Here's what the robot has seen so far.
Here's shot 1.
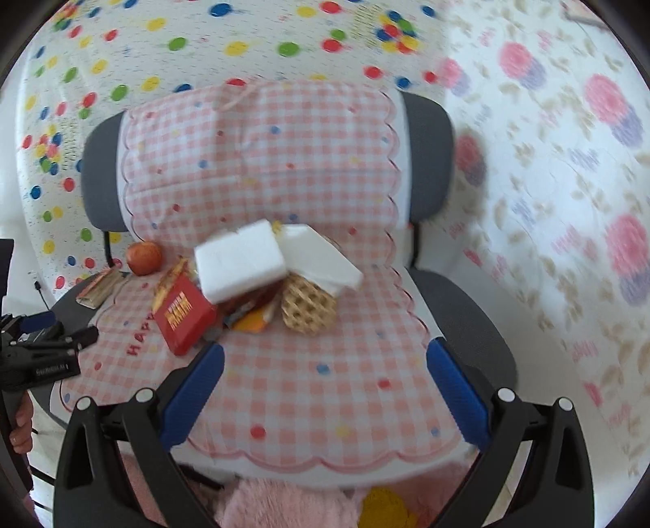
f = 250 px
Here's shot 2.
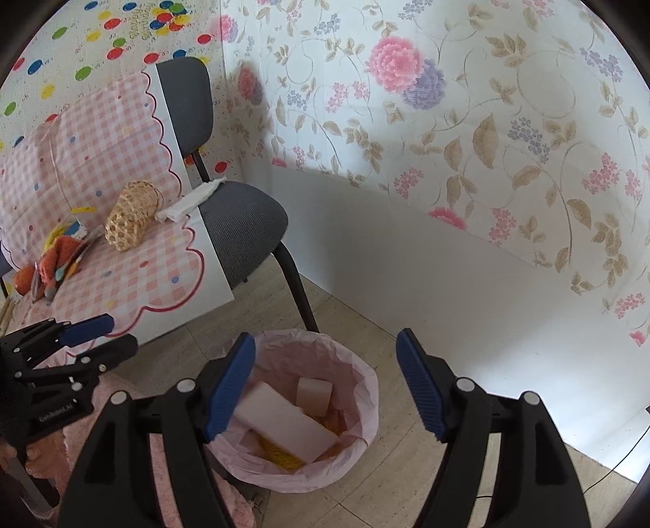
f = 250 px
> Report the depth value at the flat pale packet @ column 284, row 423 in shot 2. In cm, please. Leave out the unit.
38.1
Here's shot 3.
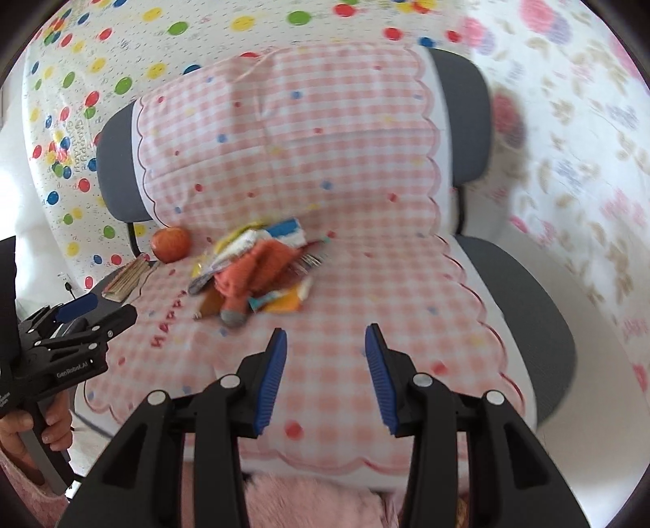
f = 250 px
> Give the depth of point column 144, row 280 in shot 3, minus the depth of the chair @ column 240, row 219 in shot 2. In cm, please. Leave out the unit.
6.8
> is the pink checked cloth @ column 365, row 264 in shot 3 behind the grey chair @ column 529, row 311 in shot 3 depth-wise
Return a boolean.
True
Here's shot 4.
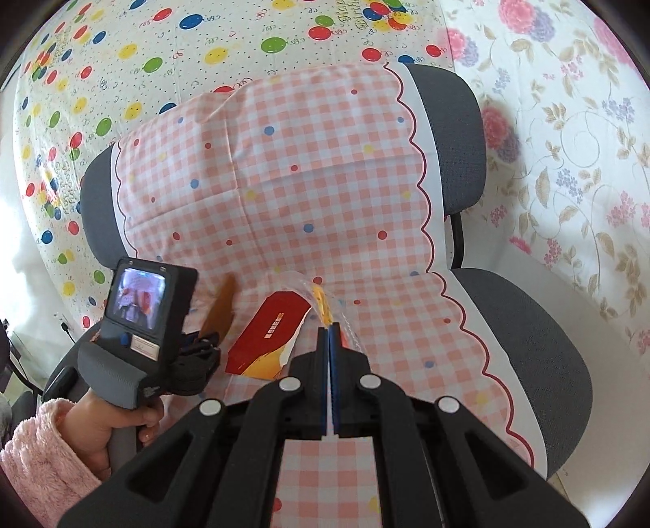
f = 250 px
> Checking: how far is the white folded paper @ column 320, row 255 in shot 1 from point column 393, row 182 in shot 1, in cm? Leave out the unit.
21.5
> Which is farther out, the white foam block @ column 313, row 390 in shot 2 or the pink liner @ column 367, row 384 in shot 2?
white foam block
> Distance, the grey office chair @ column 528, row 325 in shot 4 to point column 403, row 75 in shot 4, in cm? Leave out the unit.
40.4
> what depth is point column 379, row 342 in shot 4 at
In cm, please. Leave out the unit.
27.3
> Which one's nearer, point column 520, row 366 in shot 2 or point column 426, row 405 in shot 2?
point column 426, row 405 in shot 2
